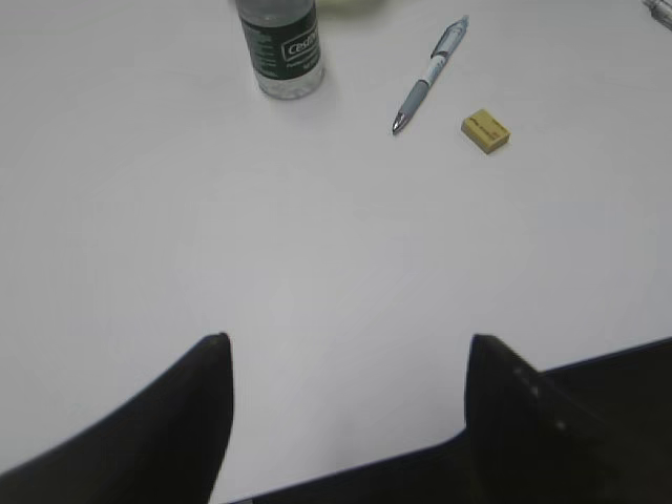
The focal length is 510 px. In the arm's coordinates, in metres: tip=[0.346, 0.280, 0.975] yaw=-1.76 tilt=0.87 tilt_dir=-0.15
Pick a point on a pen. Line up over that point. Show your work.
Pen: pixel (454, 34)
Going straight down, the gripper lands at: (354, 464)
Offset right in the image ≈ 0.089 m
Offset up in the image ≈ 0.345 m
Image right, in the arm's axes = (cos(yaw), sin(yaw)) = (cos(-1.76), sin(-1.76)) = (-0.188, -0.982)
Image up, in the arm's axes = (-sin(yaw), cos(yaw)) = (0.982, -0.188)
Move = offset right * image right + offset up * image up = 0.089 * (-0.188, -0.982) + 0.345 * (0.982, -0.188) = (0.322, -0.152) m
Goal = tip + move = (0.346, 0.280) + (0.322, -0.152) = (0.668, 0.128) m
Length of the move = sqrt(0.322^2 + (-0.152)^2) = 0.356 m
Lined up before moving (within 0.02 m)? 0.356 >= 0.02, so no
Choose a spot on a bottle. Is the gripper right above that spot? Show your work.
Bottle: pixel (278, 26)
Going straight down, the gripper lands at: (354, 464)
Offset right in the image ≈ -0.053 m
Offset up in the image ≈ 0.280 m
Image right, in the arm's axes = (cos(yaw), sin(yaw)) = (cos(-1.76), sin(-1.76)) = (-0.188, -0.982)
Image up, in the arm's axes = (-sin(yaw), cos(yaw)) = (0.982, -0.188)
Move = offset right * image right + offset up * image up = -0.053 * (-0.188, -0.982) + 0.280 * (0.982, -0.188) = (0.285, -0.001) m
Goal = tip + move = (0.346, 0.280) + (0.285, -0.001) = (0.631, 0.279) m
Length of the move = sqrt(0.285^2 + (-0.001)^2) = 0.285 m
Lined up (within 0.02 m)? 0.285 >= 0.02, so no
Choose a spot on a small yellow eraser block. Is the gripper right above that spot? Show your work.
Small yellow eraser block: pixel (481, 126)
Going straight down, the gripper lands at: (354, 464)
Offset right in the image ≈ 0.101 m
Offset up in the image ≈ 0.240 m
Image right, in the arm's axes = (cos(yaw), sin(yaw)) = (cos(-1.76), sin(-1.76)) = (-0.188, -0.982)
Image up, in the arm's axes = (-sin(yaw), cos(yaw)) = (0.982, -0.188)
Move = offset right * image right + offset up * image up = 0.101 * (-0.188, -0.982) + 0.240 * (0.982, -0.188) = (0.217, -0.144) m
Goal = tip + move = (0.346, 0.280) + (0.217, -0.144) = (0.563, 0.136) m
Length of the move = sqrt(0.217^2 + (-0.144)^2) = 0.260 m
Lined up (within 0.02 m)? 0.260 >= 0.02, so no
